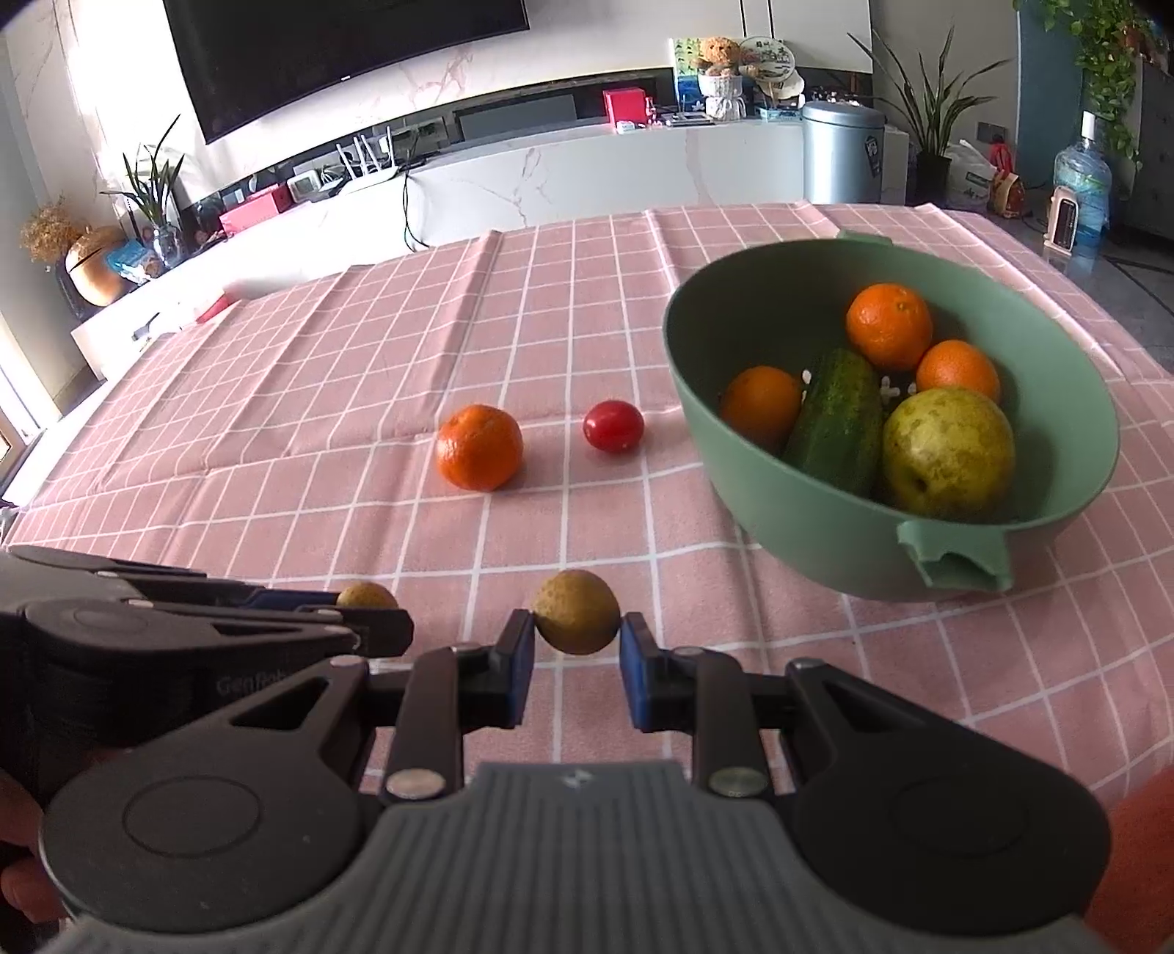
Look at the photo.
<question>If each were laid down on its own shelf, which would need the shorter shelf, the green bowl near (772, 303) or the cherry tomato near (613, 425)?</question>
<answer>the cherry tomato</answer>
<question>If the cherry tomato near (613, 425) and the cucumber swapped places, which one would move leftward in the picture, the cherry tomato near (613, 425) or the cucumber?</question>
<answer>the cucumber</answer>
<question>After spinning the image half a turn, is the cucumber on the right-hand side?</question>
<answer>no</answer>
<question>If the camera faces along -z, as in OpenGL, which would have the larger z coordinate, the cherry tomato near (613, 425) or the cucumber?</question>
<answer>the cucumber</answer>
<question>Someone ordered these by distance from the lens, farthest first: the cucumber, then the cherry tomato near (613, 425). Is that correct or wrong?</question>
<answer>wrong</answer>
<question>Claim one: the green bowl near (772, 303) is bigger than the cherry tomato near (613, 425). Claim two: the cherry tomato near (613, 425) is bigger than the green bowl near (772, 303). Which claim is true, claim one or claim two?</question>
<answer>claim one</answer>
